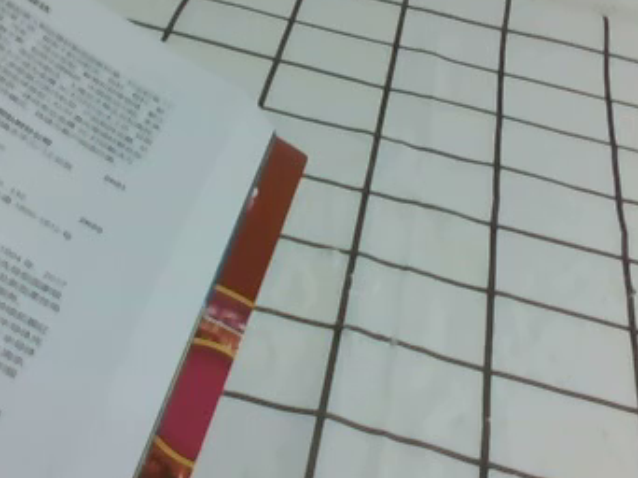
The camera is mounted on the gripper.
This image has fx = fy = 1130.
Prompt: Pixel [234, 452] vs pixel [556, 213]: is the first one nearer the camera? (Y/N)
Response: Y

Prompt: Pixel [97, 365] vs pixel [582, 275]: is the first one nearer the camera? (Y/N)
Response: Y

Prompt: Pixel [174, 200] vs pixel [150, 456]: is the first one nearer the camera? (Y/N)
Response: N

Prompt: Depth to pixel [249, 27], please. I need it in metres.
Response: The photo places pixel [249, 27] at a depth of 0.500 meters.

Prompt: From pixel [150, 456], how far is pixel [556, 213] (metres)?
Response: Going straight from pixel [150, 456] to pixel [556, 213] covers 0.207 meters.

